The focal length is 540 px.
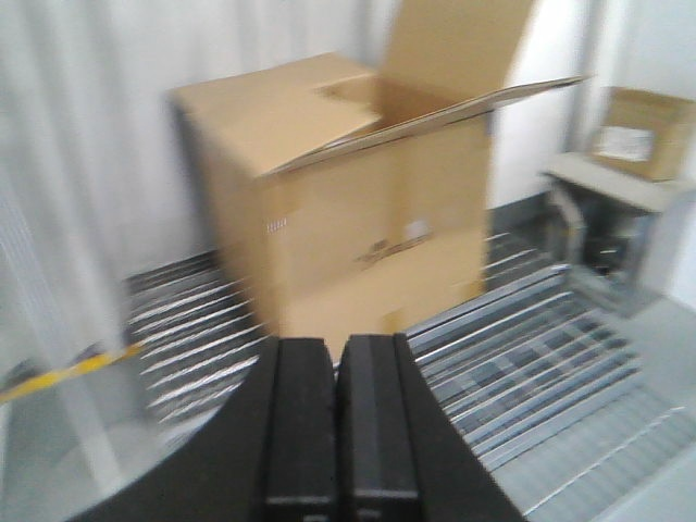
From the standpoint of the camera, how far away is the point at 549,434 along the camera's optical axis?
3.436ft

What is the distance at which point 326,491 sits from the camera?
7.1cm

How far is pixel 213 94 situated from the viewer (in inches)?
48.42

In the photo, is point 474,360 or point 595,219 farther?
point 595,219

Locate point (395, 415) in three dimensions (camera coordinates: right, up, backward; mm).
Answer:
(10, -28, -85)

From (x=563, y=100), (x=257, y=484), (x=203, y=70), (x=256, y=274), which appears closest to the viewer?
(x=257, y=484)

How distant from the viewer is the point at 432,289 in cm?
111.9

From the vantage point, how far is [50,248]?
1.256 m

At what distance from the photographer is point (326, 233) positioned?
91.6cm

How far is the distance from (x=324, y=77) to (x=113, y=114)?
1.689 ft

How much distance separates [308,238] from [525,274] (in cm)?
64.3

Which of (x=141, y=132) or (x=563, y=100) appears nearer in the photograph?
(x=141, y=132)

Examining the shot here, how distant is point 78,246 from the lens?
127.7 centimetres

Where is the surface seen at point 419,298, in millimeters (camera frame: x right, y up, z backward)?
(175, -129, -1110)

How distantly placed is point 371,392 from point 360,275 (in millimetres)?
910

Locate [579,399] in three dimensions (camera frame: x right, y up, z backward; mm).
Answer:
(498, -334, -1102)

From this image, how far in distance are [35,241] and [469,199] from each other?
980 mm

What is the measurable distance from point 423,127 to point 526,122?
0.959m

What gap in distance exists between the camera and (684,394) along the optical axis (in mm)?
1212

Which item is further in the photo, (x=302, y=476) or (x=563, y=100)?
(x=563, y=100)

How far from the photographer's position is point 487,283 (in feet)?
4.190

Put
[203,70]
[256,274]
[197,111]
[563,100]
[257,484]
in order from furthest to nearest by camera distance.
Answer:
[563,100], [203,70], [197,111], [256,274], [257,484]

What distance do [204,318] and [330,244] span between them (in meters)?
0.462
